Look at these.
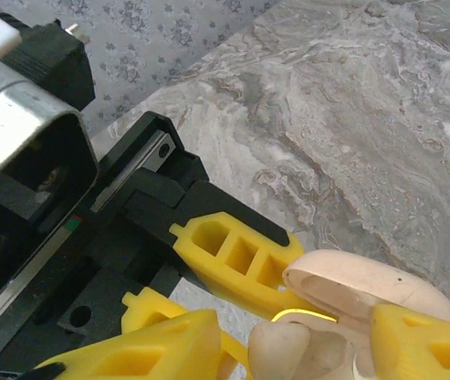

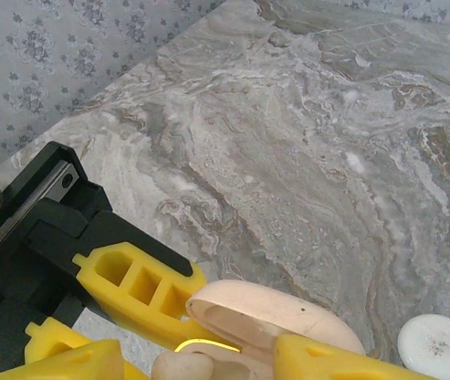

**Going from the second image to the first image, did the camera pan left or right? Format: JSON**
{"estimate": "left"}

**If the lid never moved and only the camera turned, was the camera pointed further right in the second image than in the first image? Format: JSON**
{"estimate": "yes"}

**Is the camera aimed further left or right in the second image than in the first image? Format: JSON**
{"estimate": "right"}

